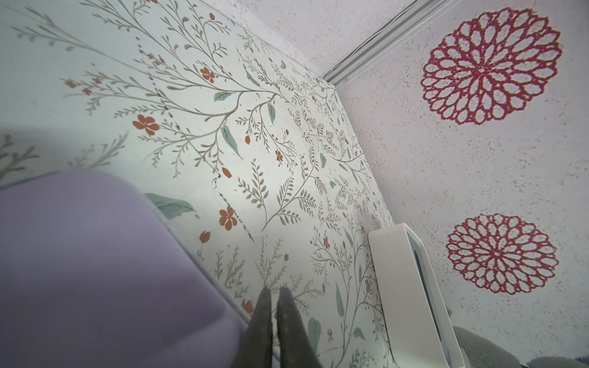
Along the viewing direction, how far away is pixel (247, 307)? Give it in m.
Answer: Depth: 0.15 metres.
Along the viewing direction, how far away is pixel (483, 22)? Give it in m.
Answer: Depth: 0.42 metres.
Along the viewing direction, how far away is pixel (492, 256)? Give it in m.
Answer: Depth: 0.44 metres.
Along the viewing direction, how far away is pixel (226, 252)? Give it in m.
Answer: Depth: 0.15 metres.
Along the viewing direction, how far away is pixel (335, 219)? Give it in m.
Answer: Depth: 0.29 metres.
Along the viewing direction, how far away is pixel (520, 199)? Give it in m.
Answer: Depth: 0.41 metres.
